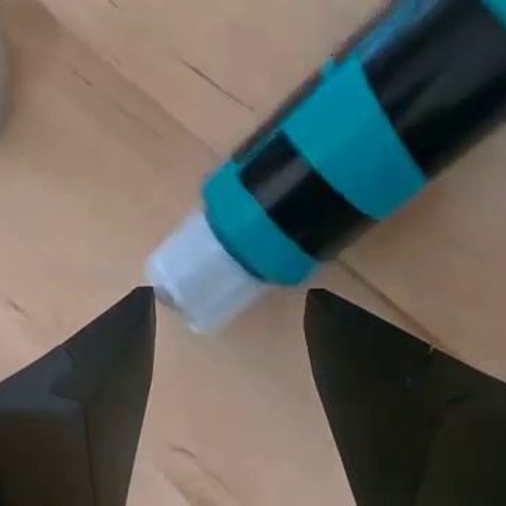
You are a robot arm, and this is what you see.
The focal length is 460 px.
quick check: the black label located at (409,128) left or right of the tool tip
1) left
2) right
2
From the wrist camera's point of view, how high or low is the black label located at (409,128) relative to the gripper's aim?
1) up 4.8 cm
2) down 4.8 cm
1
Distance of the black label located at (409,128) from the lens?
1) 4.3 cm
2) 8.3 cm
2
